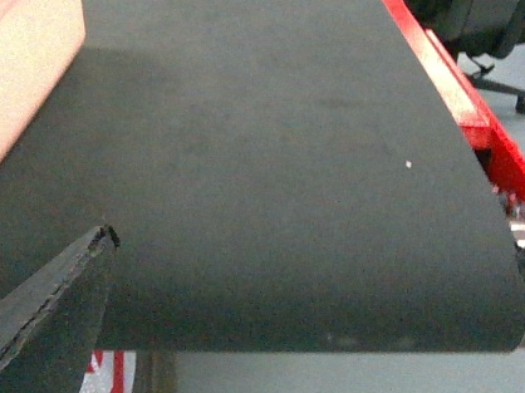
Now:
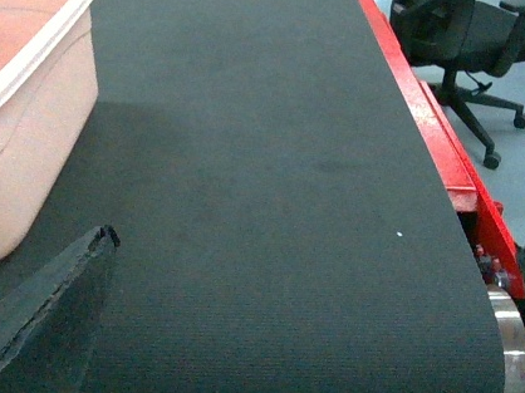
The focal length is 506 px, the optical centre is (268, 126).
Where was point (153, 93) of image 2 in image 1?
[145, 41]
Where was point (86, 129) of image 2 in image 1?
[72, 72]
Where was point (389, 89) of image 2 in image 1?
[394, 38]
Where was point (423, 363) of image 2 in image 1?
[439, 291]
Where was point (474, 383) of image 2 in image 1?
[495, 313]
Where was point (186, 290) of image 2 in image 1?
[176, 218]
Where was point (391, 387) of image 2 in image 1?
[403, 317]
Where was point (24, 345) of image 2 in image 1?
on the gripper
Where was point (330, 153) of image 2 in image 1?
[333, 93]
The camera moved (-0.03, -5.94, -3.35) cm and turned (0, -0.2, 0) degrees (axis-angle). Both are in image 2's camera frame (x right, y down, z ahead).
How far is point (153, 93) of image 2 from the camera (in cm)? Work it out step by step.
Match in image 1: (145, 41)
Lens distortion: small
With the camera's turn undone = (145, 41) rotated by (0, 0.2, 0) degrees = (147, 41)
Shift in y = 41 - 93 = -52 px
Pixels from centre = 41 - 126 = -85 px
Depth = (focal length · move down - pixels from centre · move ahead) / shift = (506 · (-5.94) - (-85) · (-3.35)) / (-52) = (-3005.64 - 284.75) / (-52) = -3290.39 / (-52) = 63.3 cm
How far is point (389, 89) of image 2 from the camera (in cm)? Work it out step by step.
Match in image 1: (394, 38)
Lens distortion: small
With the camera's turn undone = (394, 38) rotated by (0, 0.2, 0) degrees = (396, 38)
Shift in y = 38 - 89 = -51 px
Pixels from centre = 38 - 126 = -88 px
Depth = (focal length · move down - pixels from centre · move ahead) / shift = (506 · (-5.94) - (-88) · (-3.35)) / (-51) = (-3005.64 - 294.8) / (-51) = -3300.44 / (-51) = 64.7 cm
